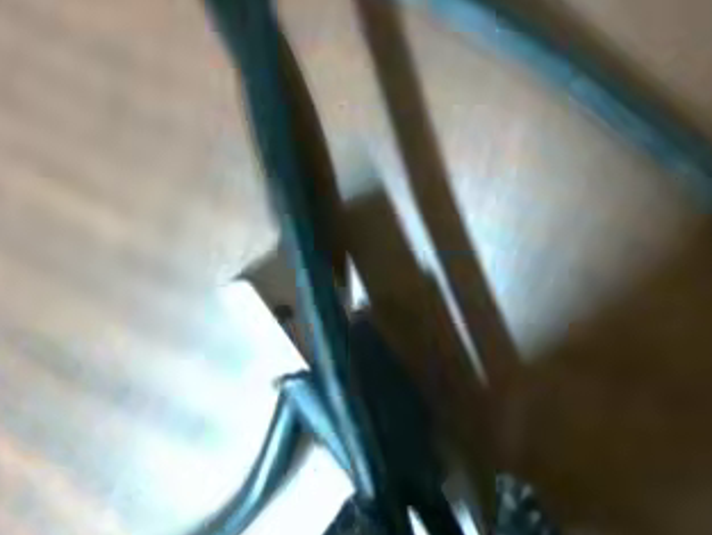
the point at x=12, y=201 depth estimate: 12 cm
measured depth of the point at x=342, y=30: 9 cm
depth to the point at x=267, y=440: 11 cm
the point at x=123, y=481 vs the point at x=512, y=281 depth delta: 4 cm
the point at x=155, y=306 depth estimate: 11 cm
